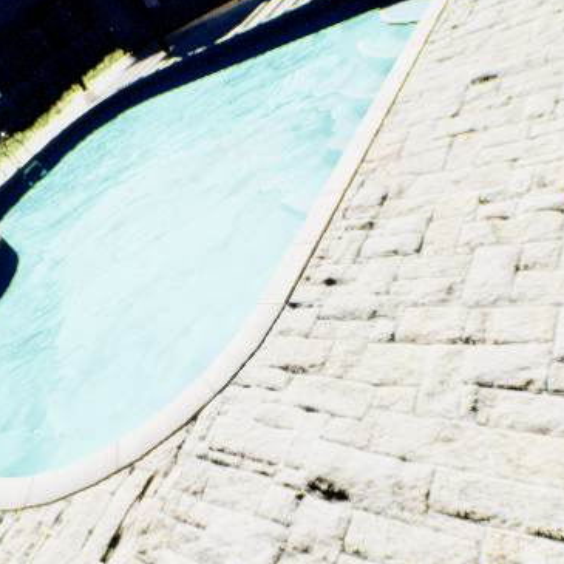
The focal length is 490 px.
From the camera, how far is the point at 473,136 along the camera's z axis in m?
5.26

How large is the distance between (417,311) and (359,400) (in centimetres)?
86

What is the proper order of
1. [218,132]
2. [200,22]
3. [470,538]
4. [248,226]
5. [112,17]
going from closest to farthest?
[470,538] → [248,226] → [218,132] → [200,22] → [112,17]

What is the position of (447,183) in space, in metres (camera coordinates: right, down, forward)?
(1.49, -0.88, 4.86)

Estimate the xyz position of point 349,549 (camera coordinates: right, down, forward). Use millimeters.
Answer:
(371, 1492, 2670)

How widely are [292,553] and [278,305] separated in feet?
7.22

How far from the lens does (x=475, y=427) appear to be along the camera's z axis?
2.94 metres

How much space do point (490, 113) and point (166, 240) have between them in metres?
8.90

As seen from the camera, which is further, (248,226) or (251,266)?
(248,226)

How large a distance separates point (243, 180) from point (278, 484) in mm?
10963

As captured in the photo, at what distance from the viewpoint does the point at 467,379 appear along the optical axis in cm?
320

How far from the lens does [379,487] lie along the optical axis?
2.88 metres

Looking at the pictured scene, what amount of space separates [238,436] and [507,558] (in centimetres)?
186

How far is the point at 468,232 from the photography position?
4.23 meters

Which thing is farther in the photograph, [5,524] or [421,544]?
[5,524]

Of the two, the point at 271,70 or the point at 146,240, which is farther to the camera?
the point at 271,70

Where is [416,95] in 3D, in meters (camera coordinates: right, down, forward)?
(1.60, -2.24, 6.51)

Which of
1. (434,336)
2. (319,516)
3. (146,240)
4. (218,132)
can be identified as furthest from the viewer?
(218,132)

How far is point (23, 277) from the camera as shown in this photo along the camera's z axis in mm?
10535

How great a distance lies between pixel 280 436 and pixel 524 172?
9.98 feet

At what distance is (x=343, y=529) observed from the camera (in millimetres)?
2767

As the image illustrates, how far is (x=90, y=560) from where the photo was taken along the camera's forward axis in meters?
3.27

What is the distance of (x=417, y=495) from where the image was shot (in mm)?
2761
